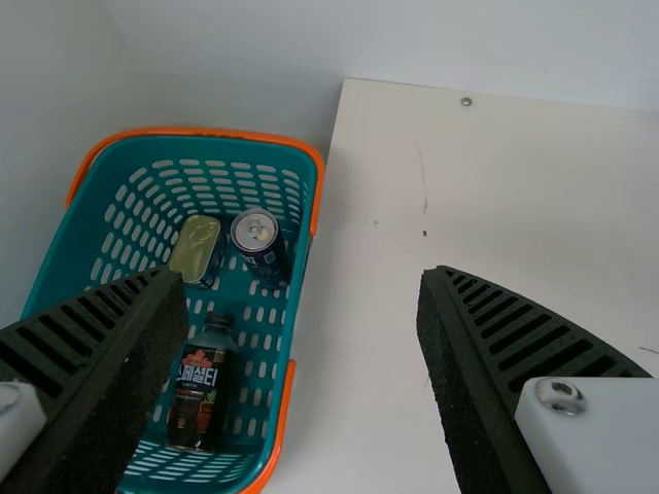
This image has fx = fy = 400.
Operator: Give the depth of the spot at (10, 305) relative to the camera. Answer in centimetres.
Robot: 46.8 centimetres
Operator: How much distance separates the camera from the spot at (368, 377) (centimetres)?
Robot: 40.5 centimetres
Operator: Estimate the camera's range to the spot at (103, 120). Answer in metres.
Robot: 0.563 metres
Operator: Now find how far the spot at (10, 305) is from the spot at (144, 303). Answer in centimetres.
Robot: 49.9 centimetres
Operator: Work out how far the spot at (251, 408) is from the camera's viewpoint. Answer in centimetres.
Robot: 52.8 centimetres
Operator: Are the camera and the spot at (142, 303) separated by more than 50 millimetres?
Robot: yes
